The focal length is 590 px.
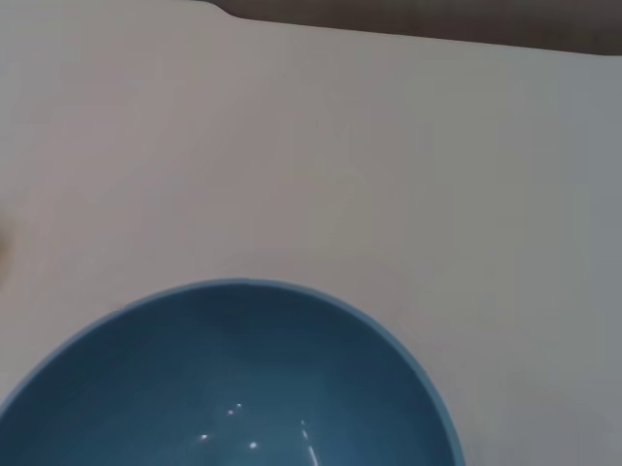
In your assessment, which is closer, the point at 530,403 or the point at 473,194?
the point at 530,403

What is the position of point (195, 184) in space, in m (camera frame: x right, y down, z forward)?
(-0.078, -0.032, 0.378)

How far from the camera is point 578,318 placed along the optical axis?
280 millimetres

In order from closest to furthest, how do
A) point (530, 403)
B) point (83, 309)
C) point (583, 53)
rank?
1. point (530, 403)
2. point (83, 309)
3. point (583, 53)

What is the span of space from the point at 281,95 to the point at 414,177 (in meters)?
0.14

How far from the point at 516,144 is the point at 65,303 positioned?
28.3cm

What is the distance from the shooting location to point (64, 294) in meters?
0.32

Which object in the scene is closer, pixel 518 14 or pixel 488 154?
pixel 488 154

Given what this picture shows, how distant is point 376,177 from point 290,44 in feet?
0.62

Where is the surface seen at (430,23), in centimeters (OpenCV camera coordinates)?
(9.6, -18.1, 50.9)

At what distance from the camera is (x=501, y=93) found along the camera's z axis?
0.41 metres

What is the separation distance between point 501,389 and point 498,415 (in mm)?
12

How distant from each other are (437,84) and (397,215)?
0.454 feet

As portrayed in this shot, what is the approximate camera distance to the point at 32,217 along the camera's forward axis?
37.0cm

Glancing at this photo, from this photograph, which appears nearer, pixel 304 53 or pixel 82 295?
pixel 82 295

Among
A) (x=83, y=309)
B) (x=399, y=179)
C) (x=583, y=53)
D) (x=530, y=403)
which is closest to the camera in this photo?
(x=530, y=403)

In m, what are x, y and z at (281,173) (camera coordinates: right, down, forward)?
(-0.023, -0.039, 0.377)

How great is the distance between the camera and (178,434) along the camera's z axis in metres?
0.26

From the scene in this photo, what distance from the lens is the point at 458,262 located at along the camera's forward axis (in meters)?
0.31

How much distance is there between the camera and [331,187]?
36.2cm

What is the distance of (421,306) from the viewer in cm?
29.3

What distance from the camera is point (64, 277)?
13.07 inches

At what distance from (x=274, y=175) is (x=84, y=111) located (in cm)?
17.8
